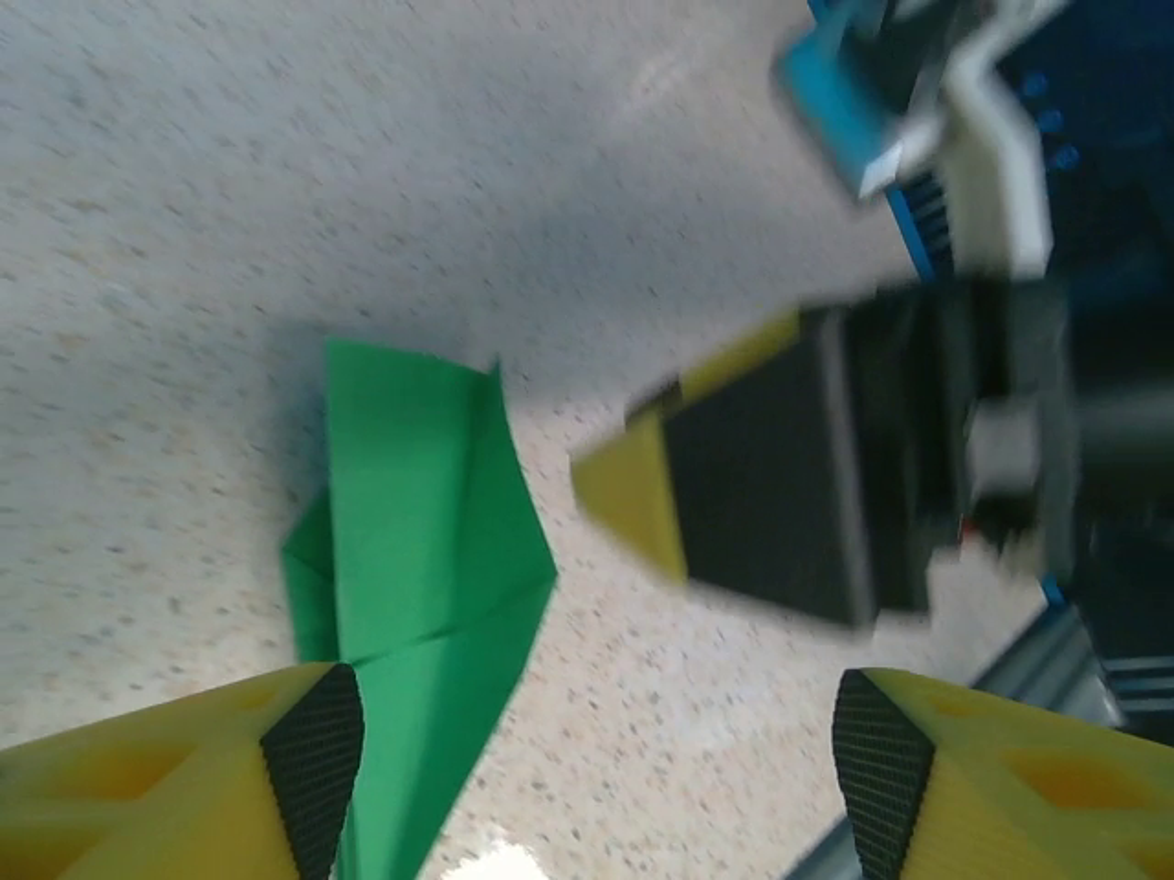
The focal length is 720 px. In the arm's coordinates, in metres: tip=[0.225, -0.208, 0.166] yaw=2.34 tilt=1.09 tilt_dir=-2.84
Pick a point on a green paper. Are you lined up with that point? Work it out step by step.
Green paper: at (417, 567)
Where the gripper would land if lowered straight down: (240, 734)
Offset right in the picture ~ 0.042 m
Offset up in the picture ~ 0.054 m
Picture right, in the arm's axes = (cos(yaw), sin(yaw)) = (cos(2.34), sin(2.34)) = (-0.696, 0.718)
Picture up, in the arm's axes = (-sin(yaw), cos(yaw)) = (-0.718, -0.696)
Move = offset right * picture right + offset up * picture up = 0.042 * (-0.696, 0.718) + 0.054 * (-0.718, -0.696) = (-0.068, -0.007) m
Target = tip + move = (0.225, -0.208) + (-0.068, -0.007) = (0.157, -0.215) m
Length of the move = sqrt((-0.068)**2 + (-0.007)**2) = 0.068 m
Lined up (within 0.02 m)? 0.068 >= 0.02, so no
